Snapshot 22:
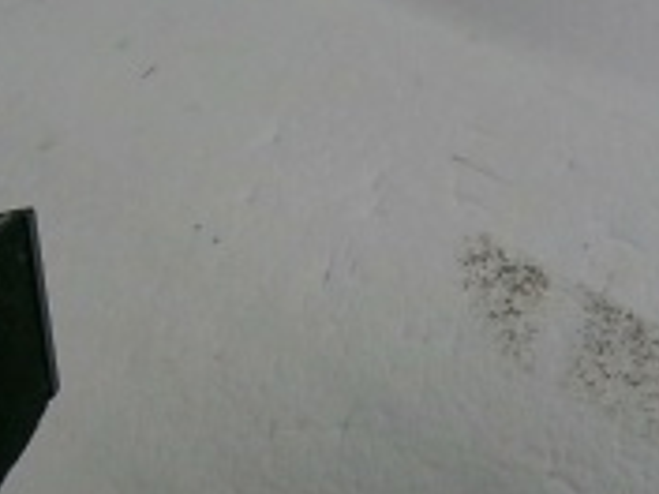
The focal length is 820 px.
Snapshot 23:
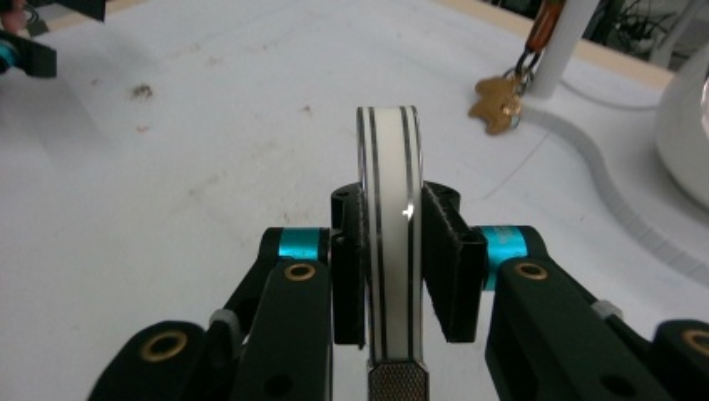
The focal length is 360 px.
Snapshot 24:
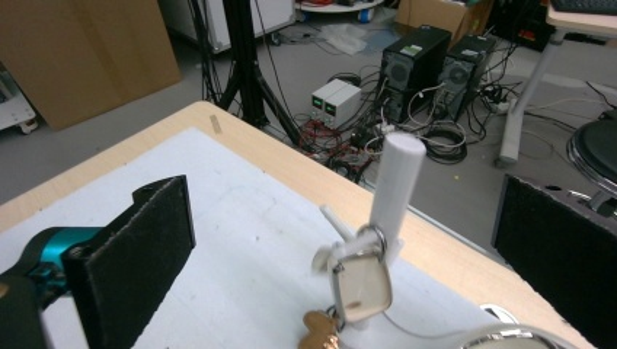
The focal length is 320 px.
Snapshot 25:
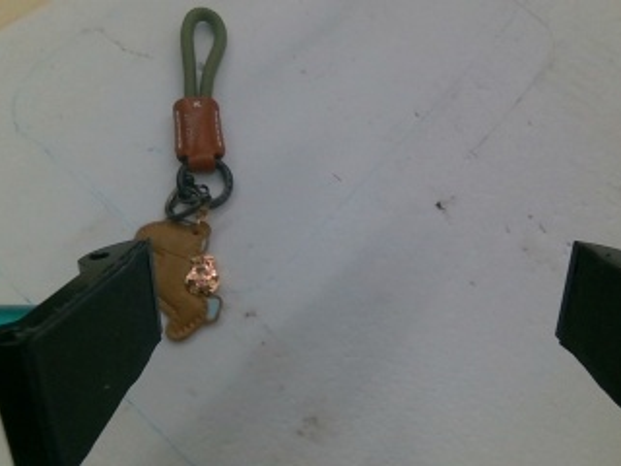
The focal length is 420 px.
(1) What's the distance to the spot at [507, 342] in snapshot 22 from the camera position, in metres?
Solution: 0.158 m
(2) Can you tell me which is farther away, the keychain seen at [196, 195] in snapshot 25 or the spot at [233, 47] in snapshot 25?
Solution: The spot at [233, 47] in snapshot 25
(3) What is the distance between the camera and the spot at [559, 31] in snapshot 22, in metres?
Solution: 0.210 m
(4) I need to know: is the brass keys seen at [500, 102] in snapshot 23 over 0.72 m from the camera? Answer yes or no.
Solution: No
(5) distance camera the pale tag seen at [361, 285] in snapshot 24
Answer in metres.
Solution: 0.205 m
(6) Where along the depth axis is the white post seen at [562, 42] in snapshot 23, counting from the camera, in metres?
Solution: 0.268 m
